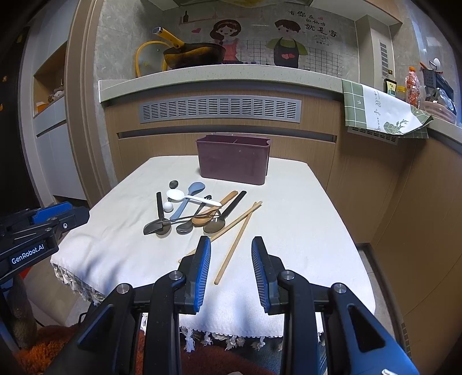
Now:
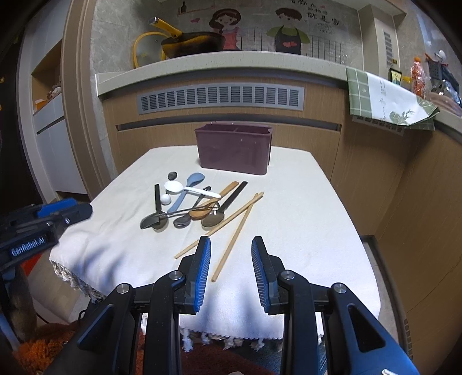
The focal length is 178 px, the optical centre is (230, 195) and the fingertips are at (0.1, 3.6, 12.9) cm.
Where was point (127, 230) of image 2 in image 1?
[130, 236]
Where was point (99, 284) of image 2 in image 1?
[102, 287]
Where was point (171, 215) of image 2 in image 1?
[174, 222]
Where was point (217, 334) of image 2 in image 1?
[220, 333]
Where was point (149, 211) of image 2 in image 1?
[151, 218]
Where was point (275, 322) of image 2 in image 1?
[275, 322]
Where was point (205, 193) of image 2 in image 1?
[206, 201]
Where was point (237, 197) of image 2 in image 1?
[237, 205]
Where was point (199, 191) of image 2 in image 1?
[201, 200]
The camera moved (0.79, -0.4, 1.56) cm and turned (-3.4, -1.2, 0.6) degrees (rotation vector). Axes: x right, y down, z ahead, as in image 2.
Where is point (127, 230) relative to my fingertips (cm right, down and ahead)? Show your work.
In image 1: (130, 236)
Lens distortion: too large to triangulate
Estimated depth ≈ 28.0 cm
Right of the camera ≈ -18.7 cm
Down from the camera ≈ 6.4 cm
From the fingertips = (right, down, depth) - fingertips = (-18.7, 6.4, 28.0) - (0.1, 3.6, 12.9) = (-18.8, 2.8, 15.1) cm
Between the fingers? no
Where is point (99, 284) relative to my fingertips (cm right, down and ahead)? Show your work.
In image 1: (102, 287)
Lens distortion: too large to triangulate
Estimated depth ≈ 18.5 cm
Right of the camera ≈ -19.4 cm
Down from the camera ≈ 13.2 cm
From the fingertips = (right, down, depth) - fingertips = (-19.4, 13.2, 18.5) - (0.1, 3.6, 12.9) = (-19.5, 9.6, 5.6) cm
Between the fingers? no
